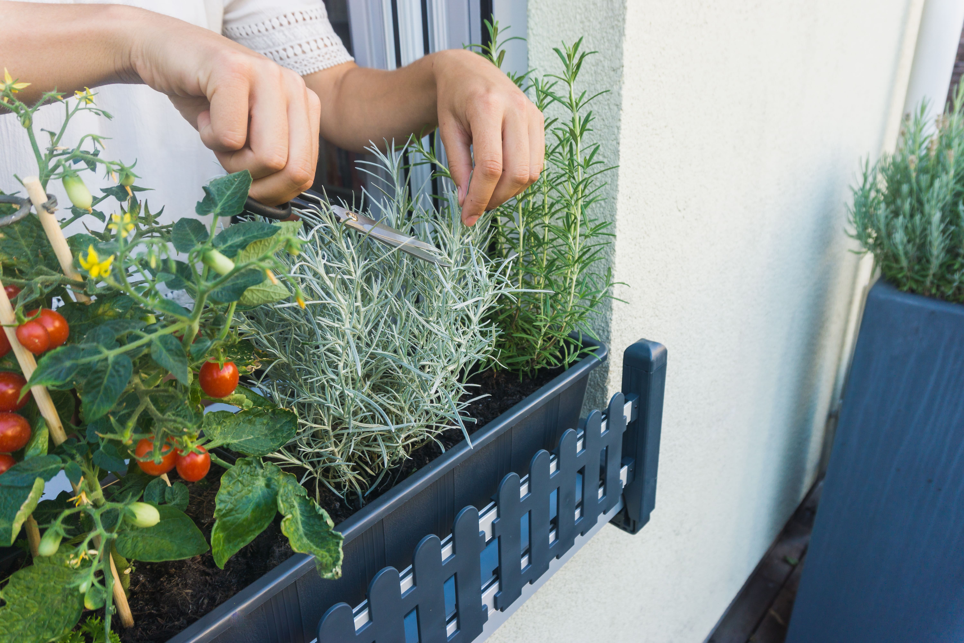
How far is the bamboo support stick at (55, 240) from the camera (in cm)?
26.8
